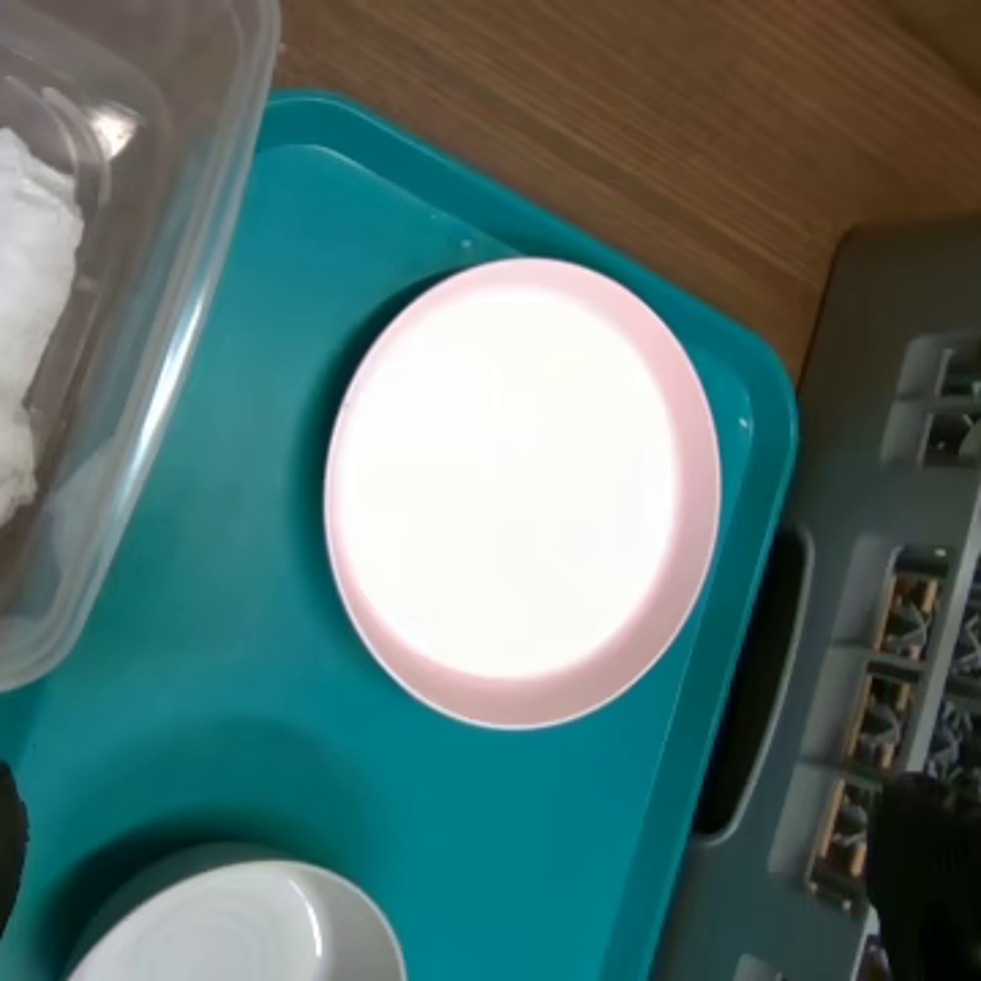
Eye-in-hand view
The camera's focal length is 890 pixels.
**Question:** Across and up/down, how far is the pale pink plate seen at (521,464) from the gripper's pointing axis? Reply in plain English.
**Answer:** Aligning the claw with the pale pink plate seen at (521,464) in the gripper's own frame takes 3.0 cm to the right and 8.0 cm down.

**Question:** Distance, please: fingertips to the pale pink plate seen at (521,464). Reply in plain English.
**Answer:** The pale pink plate seen at (521,464) sits 28.1 cm from the gripper's fingertips.

